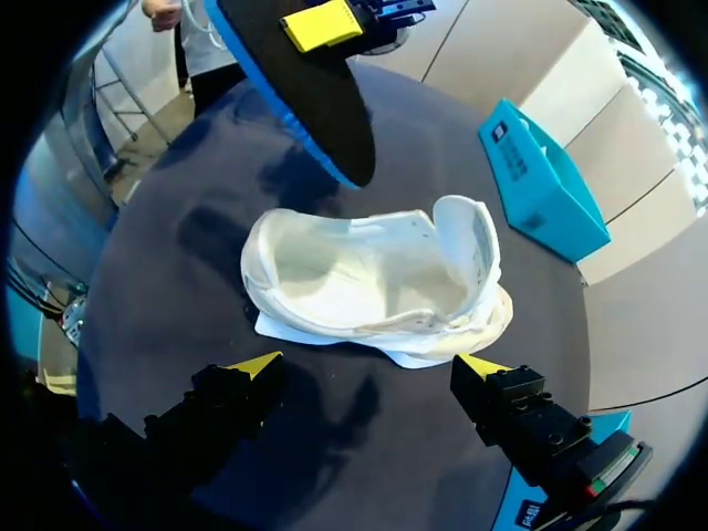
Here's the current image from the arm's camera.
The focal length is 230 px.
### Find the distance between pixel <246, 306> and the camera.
Somewhere near 209 mm.

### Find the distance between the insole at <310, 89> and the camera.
Somewhere near 67 mm.

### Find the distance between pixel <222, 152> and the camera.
Somewhere near 268 mm.

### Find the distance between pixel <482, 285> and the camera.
Somewhere near 103 mm.

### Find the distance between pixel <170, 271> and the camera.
Somewhere near 191 mm.

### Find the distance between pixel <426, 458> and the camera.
Somewhere near 197 mm.

